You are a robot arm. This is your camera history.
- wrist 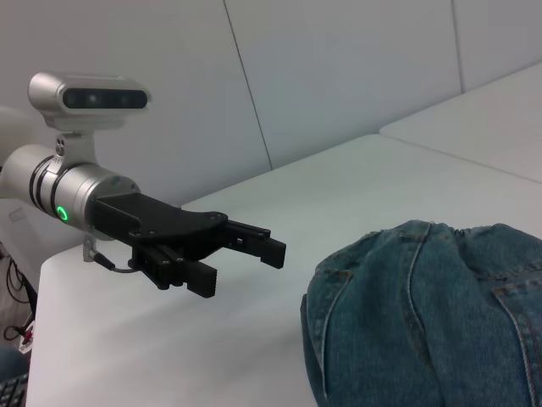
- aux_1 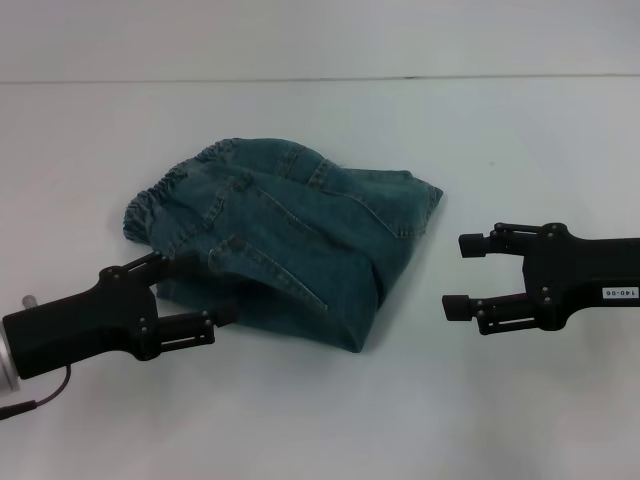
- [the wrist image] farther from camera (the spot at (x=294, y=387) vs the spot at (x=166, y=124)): The spot at (x=166, y=124)
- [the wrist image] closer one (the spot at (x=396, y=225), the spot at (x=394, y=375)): The spot at (x=394, y=375)
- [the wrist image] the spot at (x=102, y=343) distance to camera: 52.6 centimeters
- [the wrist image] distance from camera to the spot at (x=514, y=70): 96.0 centimeters
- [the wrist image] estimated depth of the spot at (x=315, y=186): 75.3 centimeters
